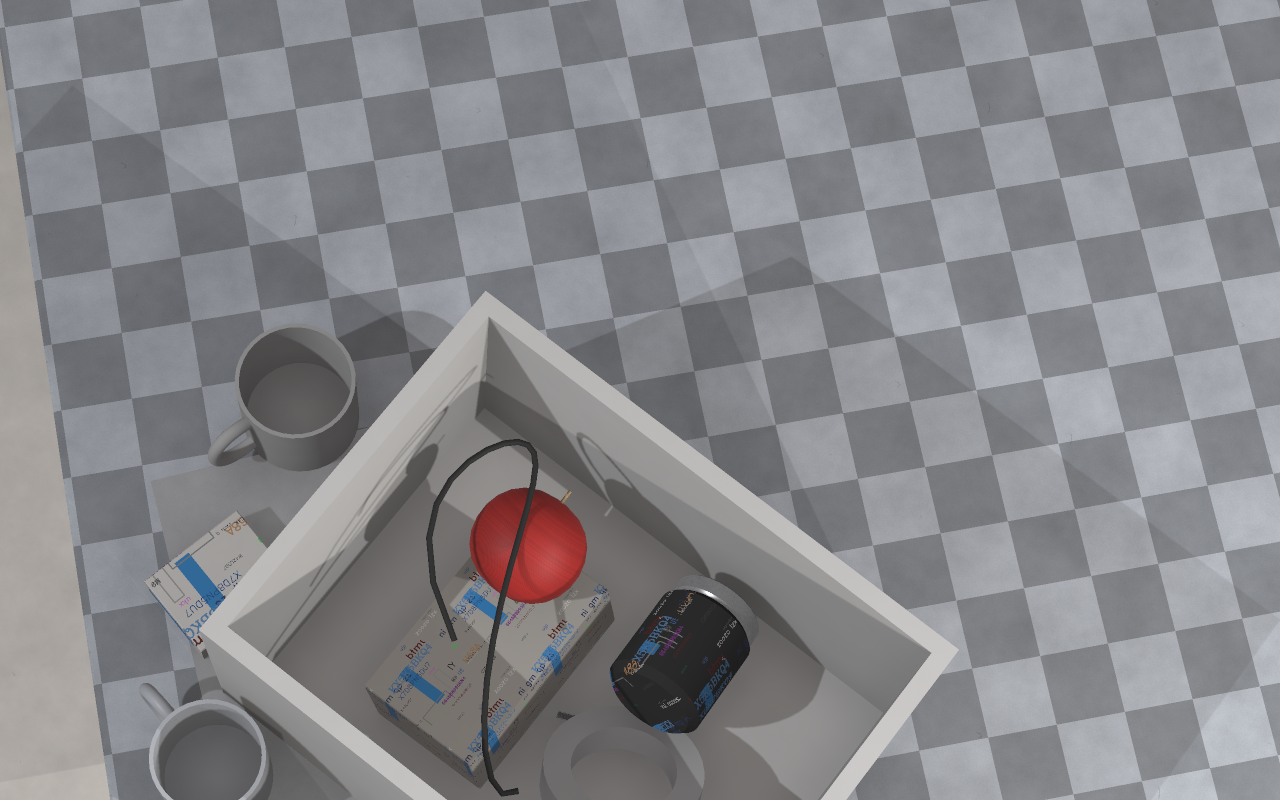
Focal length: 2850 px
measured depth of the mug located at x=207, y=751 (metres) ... 2.1
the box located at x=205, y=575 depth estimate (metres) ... 2.1
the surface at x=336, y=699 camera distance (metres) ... 2.1
